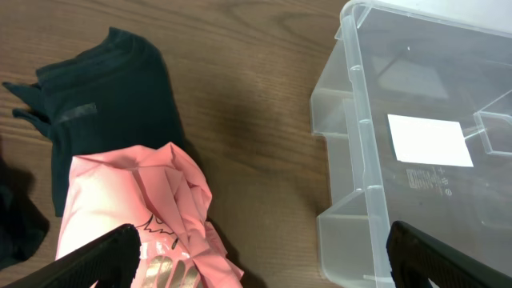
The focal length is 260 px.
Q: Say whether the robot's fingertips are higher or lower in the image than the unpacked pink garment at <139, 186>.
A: The robot's fingertips are lower in the image.
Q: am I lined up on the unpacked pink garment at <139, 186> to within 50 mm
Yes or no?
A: No.
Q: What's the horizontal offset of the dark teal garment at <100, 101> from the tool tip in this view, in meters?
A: Seen from the wrist camera, the dark teal garment at <100, 101> is offset from the fingertips by 0.162 m to the left.
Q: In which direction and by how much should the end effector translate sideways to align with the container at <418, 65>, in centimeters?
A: In the left-right direction, the container at <418, 65> is displaced from the claw by 19.7 cm to the right.
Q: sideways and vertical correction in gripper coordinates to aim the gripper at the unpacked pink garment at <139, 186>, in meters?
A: The in-plane displacement from the gripper axis to the unpacked pink garment at <139, 186> amounts to 0.096 m to the left and 0.052 m down.
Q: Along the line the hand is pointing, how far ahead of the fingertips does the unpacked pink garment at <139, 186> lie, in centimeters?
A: The gripper's remaining advance to be level with the unpacked pink garment at <139, 186> is 10.4 cm.
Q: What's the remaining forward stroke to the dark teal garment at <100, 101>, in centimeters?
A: Counting only the direction the gripper points, the dark teal garment at <100, 101> is ahead of the jaw tips by 18.6 cm.
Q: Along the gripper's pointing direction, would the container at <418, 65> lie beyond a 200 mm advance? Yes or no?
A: Yes.
